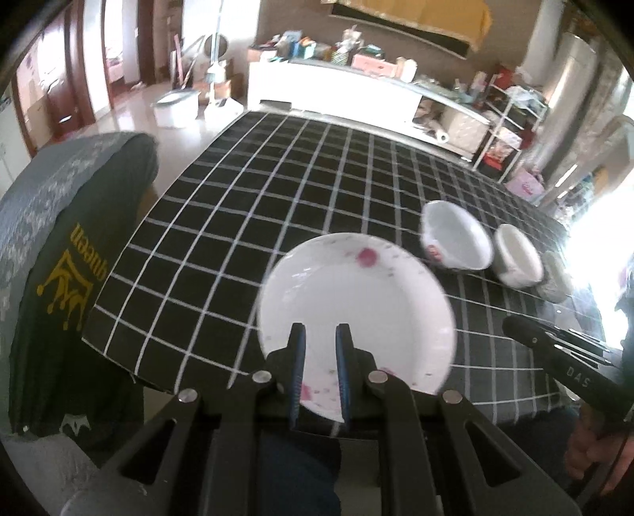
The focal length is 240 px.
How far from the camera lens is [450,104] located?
122.1 cm

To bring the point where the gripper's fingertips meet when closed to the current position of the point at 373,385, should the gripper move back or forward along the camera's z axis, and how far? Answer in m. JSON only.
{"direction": "back", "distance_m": 0.059}

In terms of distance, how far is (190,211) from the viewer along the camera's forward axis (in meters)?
0.296

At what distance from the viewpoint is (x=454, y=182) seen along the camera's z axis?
0.463 meters

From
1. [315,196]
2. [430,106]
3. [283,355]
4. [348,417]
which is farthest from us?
[430,106]

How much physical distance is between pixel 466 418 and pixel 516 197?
30.15 inches

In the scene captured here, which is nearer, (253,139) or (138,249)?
(138,249)

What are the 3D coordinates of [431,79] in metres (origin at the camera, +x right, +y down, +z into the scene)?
(0.769, -1.292, 1.175)

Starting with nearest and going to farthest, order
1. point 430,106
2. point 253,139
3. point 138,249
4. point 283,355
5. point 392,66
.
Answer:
1. point 283,355
2. point 138,249
3. point 253,139
4. point 392,66
5. point 430,106

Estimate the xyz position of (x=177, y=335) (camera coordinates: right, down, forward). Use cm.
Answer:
(-14.4, 7.0, 20.7)

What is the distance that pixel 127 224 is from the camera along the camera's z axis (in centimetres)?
46.0

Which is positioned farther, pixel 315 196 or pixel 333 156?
pixel 333 156

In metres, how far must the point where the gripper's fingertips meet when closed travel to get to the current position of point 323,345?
0.097

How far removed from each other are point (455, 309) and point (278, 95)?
173.1 centimetres

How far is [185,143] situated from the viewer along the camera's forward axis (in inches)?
44.10

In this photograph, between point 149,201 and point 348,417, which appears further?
point 149,201

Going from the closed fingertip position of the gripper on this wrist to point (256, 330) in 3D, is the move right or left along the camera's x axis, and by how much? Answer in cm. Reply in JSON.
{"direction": "left", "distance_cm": 6.3}

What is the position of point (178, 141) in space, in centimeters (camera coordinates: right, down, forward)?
(-84.9, -74.8, 113.0)

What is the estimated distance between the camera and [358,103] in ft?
4.489

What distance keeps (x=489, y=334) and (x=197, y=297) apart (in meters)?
0.370

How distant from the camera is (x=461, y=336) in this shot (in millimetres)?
259

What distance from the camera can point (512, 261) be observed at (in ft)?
0.888

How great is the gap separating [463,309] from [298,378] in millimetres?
285

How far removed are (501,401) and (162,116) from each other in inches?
76.02

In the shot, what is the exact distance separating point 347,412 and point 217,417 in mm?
42

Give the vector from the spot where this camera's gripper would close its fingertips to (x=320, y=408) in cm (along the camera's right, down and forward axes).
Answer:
(0.0, 7.2, 3.0)

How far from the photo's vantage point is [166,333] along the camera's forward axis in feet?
0.675
